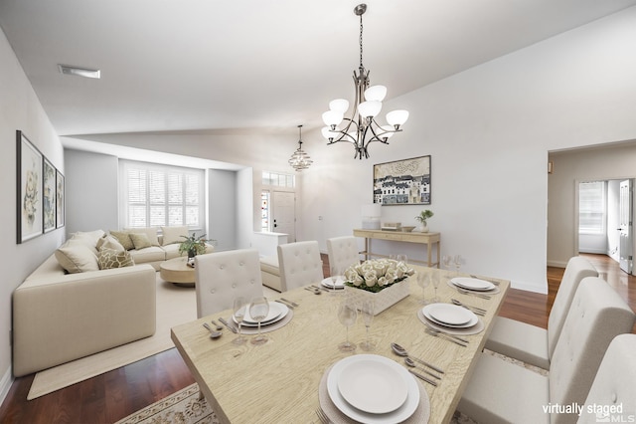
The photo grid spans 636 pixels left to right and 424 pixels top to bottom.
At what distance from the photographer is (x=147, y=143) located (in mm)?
4664

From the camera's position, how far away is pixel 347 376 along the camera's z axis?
80 cm

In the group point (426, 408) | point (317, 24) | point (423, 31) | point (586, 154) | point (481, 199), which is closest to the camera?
point (426, 408)

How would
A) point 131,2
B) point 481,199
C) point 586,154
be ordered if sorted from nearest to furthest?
point 131,2
point 481,199
point 586,154

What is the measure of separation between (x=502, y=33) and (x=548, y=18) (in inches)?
17.1

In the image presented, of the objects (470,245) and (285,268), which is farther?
(470,245)

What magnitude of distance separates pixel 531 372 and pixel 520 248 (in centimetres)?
307

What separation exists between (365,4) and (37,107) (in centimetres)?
346

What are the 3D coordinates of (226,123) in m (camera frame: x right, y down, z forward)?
(-1.75, -1.67, 4.70)

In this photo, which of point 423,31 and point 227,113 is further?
point 227,113

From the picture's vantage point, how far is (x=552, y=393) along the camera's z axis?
3.11 ft

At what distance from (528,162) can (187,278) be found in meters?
5.11

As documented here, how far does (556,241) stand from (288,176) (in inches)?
245

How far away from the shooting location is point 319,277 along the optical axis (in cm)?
221

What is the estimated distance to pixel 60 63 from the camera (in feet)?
6.70

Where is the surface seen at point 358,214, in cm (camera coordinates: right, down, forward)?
(92, 6, 565)

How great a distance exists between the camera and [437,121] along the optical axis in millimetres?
4332

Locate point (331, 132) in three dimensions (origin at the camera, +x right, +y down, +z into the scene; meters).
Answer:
(0.13, -0.78, 2.44)

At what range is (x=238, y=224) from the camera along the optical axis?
676cm

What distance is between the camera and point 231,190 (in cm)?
675

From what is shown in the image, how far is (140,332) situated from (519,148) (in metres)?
5.10

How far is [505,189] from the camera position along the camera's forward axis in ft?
12.0
